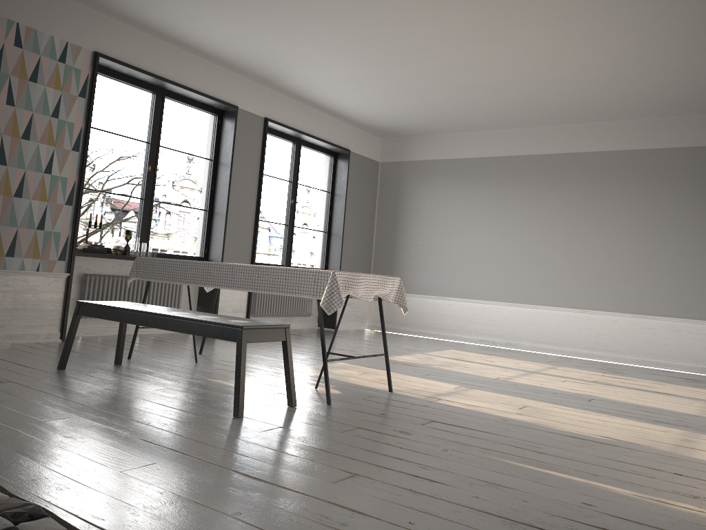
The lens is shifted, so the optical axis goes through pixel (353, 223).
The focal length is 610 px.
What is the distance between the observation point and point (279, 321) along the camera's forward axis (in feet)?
26.9

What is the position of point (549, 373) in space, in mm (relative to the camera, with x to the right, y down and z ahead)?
(1895, 1440, 5872)

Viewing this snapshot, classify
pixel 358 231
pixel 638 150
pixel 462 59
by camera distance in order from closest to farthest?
1. pixel 462 59
2. pixel 638 150
3. pixel 358 231

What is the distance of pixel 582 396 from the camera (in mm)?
4635

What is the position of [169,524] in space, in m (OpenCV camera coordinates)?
(-0.53, 0.86, 1.75)

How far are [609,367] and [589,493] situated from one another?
486 cm

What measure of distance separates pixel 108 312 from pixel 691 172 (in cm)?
658

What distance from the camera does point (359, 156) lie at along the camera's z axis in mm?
9211

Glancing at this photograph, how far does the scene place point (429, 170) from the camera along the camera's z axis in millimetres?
9175

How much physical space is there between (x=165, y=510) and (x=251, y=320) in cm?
174

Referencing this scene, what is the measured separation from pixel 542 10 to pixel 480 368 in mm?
3234

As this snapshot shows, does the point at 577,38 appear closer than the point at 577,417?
No

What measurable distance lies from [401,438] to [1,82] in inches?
168

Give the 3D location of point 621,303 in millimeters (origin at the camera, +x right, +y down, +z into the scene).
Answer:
(3282, 977, 7454)

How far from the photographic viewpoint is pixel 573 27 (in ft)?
16.9

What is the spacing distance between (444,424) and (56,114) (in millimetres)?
4191

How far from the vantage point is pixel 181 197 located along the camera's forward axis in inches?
1780

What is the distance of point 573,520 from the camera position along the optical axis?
2.04 meters

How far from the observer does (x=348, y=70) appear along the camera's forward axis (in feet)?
21.8

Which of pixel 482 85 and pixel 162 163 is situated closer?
pixel 482 85

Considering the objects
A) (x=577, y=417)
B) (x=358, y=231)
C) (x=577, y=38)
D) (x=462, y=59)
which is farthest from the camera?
(x=358, y=231)

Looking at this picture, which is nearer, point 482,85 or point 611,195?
point 482,85

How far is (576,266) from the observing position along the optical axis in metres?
7.80
